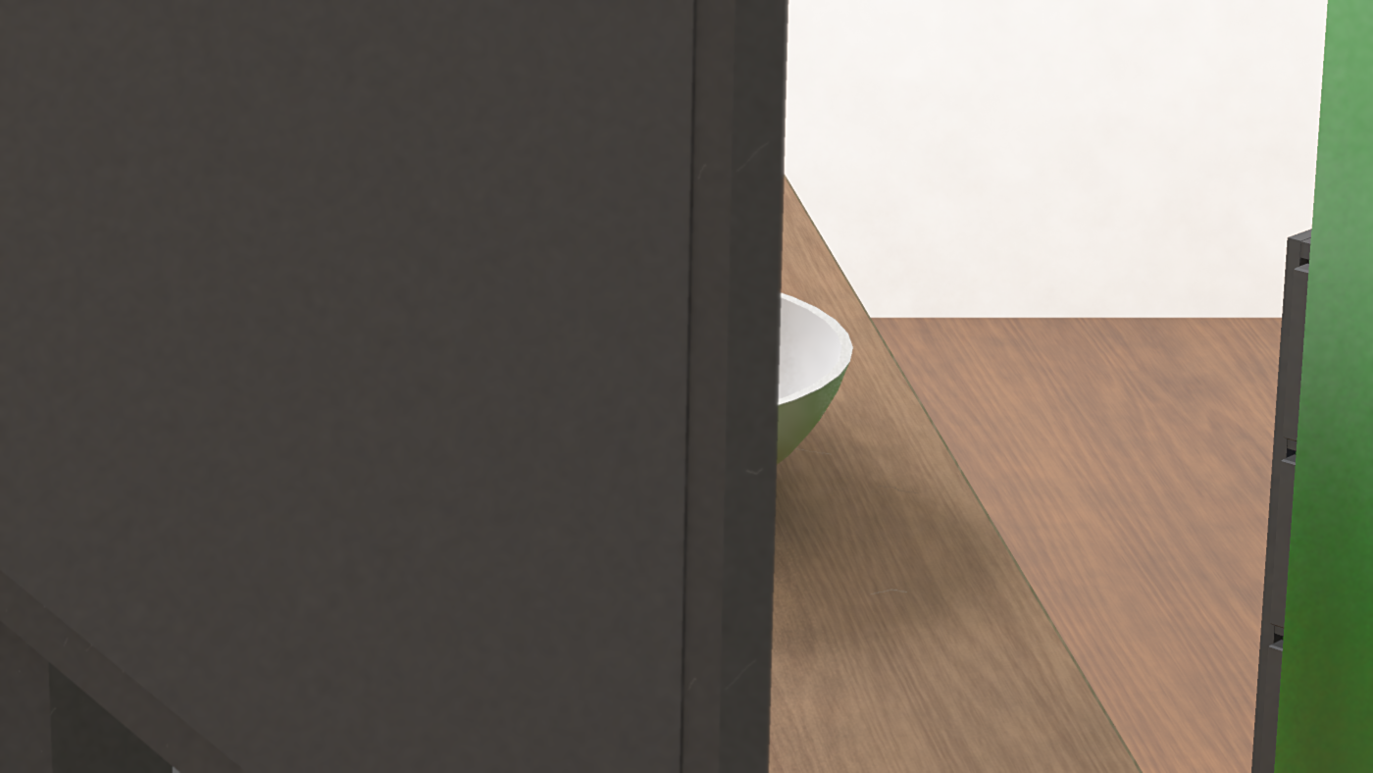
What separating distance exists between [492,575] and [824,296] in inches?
27.98

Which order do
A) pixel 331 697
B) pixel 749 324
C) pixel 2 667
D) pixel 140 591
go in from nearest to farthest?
pixel 749 324
pixel 331 697
pixel 140 591
pixel 2 667

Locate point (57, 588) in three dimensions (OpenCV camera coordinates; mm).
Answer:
(-113, 36, 745)

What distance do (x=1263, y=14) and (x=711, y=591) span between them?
10.660ft

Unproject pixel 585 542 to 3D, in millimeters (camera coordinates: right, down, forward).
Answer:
(-14, 22, 571)

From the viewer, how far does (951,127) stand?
3.75 m

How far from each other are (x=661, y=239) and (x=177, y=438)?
0.560 feet

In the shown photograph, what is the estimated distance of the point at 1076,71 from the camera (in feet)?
12.27

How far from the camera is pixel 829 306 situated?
1.29 metres

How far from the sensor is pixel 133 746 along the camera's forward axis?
2.618 feet

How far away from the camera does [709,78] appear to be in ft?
1.72

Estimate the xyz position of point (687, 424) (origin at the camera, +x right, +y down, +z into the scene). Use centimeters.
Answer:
(0.0, 0.5, 54.3)

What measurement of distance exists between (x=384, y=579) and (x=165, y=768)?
0.19 meters

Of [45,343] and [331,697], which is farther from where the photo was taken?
[45,343]

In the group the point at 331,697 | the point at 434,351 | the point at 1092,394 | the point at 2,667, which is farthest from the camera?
the point at 1092,394

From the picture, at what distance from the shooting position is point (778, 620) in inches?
41.18

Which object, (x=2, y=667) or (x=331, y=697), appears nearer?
(x=331, y=697)

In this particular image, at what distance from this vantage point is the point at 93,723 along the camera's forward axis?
792mm

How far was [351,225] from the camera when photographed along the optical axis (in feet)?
2.03

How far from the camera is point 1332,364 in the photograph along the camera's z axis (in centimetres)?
153.9

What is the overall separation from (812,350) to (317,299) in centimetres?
52.1

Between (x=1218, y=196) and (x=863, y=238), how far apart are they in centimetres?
32.7

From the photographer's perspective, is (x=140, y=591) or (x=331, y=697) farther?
(x=140, y=591)
